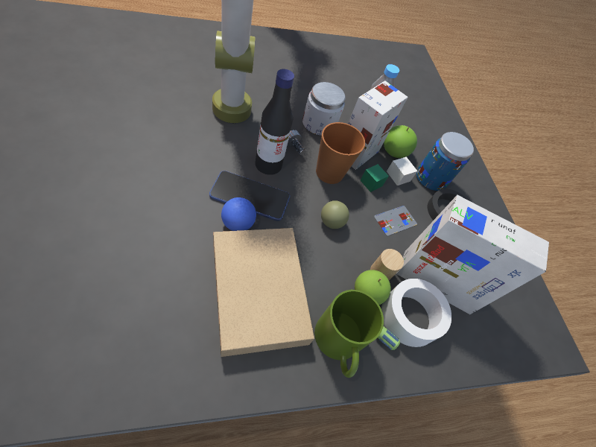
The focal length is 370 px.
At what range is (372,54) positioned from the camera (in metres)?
1.137

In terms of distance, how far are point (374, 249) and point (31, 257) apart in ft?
2.015

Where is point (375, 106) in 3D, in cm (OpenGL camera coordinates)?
(15.5, 23.3, -73.5)

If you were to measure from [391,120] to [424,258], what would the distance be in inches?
12.55

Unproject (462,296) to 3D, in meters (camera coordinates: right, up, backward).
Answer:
(0.305, -0.136, -0.687)

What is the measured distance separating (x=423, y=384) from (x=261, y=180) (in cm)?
49.4

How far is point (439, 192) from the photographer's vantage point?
0.843m

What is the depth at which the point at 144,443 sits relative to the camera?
1.021 m

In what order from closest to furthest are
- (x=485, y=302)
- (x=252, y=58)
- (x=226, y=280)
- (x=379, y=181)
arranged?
1. (x=226, y=280)
2. (x=485, y=302)
3. (x=252, y=58)
4. (x=379, y=181)

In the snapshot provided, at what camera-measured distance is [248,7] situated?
2.039 feet

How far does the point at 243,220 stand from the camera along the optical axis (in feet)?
2.196

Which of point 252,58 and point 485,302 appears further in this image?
point 252,58

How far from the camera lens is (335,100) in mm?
831

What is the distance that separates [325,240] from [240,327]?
25.6cm

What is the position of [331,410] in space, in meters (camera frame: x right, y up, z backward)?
(0.106, -0.587, -1.157)

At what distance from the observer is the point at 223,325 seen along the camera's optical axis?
0.575 meters

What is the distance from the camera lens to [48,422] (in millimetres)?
501

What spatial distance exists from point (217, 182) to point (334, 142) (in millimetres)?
269

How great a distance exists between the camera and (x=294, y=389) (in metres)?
0.583

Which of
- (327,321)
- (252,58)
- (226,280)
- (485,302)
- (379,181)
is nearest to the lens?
(327,321)

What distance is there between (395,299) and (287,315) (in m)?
0.196

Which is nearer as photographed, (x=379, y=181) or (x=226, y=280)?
(x=226, y=280)

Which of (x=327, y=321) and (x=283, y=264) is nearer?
(x=327, y=321)
